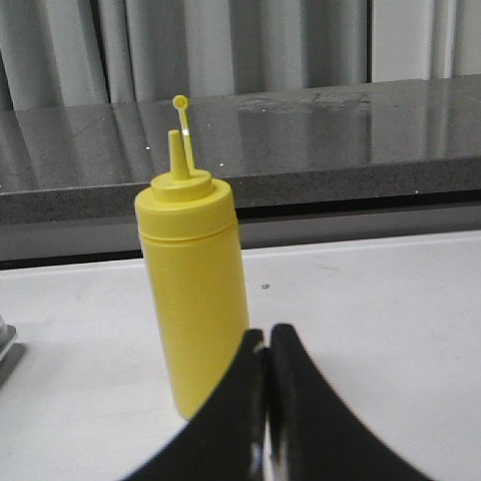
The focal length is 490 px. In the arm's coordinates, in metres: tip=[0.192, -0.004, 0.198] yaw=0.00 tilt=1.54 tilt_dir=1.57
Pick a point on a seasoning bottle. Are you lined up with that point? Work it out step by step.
Seasoning bottle: pixel (193, 291)
Spot straight below the gripper: below the image
Error right in the image ≈ -0.058 m
Error up in the image ≈ 0.170 m
Image right, in the arm's axes = (cos(yaw), sin(yaw)) = (cos(0.00), sin(0.00)) = (1.000, 0.000)
Image up, in the arm's axes = (-sin(yaw), cos(yaw)) = (0.000, 1.000)
Move = error right * image right + error up * image up = -0.058 * (1.000, 0.000) + 0.170 * (0.000, 1.000) = (-0.058, 0.170) m
New position = tip + move = (0.192, -0.004) + (-0.058, 0.170) = (0.134, 0.166) m
Length of the move = sqrt((-0.058)^2 + 0.170^2) = 0.180 m
Lined up (within 0.02 m)? 0.180 >= 0.02, so no
